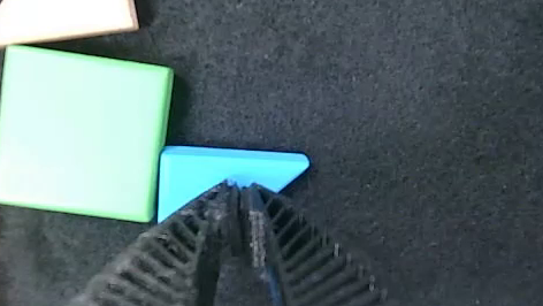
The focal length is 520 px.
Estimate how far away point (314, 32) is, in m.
0.13
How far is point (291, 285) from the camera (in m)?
0.10
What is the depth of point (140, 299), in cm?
9.1
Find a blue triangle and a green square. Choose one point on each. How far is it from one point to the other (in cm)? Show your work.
Blue triangle: at (192, 170), depth ≈ 12.2 cm
Green square: at (83, 119), depth ≈ 11.8 cm
Offset across the image ≈ 2.7 cm
Depth offset = 12.2 - 11.8 = 0.4 cm
Distance = √(offset across the image² + depth offset²) = √(2.7² + 0.4²) = 2.7 cm
